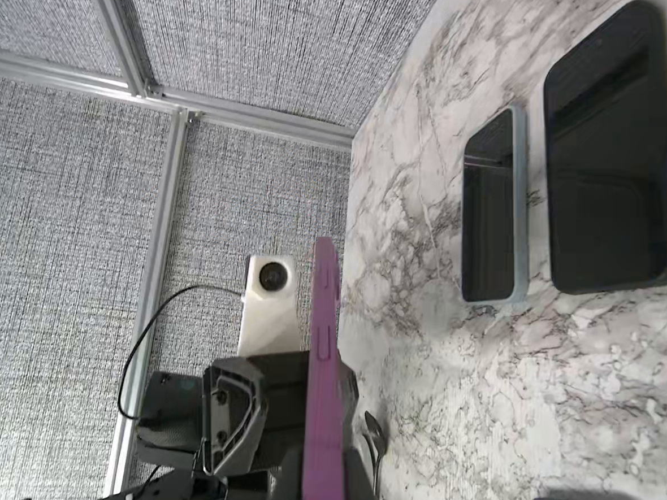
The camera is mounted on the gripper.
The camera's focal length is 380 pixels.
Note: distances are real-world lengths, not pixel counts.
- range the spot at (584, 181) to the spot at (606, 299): 7 centimeters
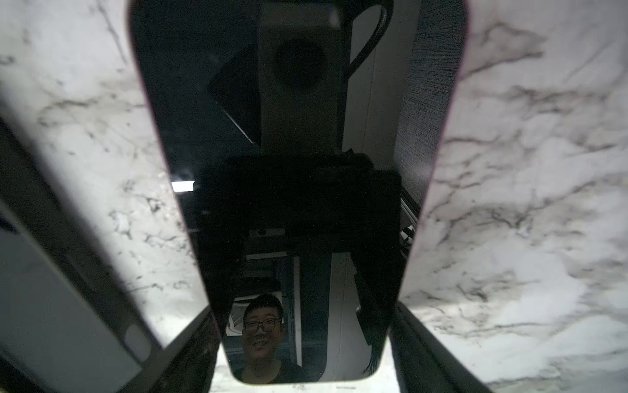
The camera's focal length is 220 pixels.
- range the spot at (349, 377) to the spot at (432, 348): 6 centimeters
